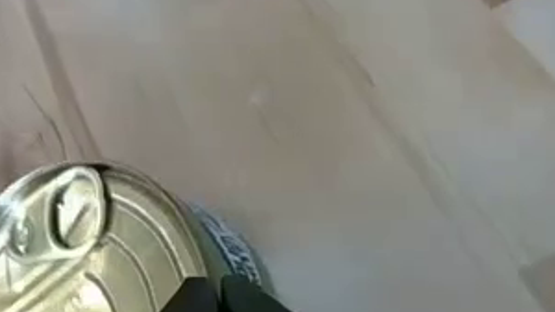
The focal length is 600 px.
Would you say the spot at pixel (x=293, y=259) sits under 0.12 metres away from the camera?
No.
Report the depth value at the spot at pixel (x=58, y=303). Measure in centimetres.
12.3 centimetres.
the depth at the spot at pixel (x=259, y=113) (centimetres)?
18.9 centimetres.
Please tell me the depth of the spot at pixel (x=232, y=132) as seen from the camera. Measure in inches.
7.4 inches.
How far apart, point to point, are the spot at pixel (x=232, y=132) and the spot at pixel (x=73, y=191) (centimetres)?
6.6 centimetres.
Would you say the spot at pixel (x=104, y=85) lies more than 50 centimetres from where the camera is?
No.
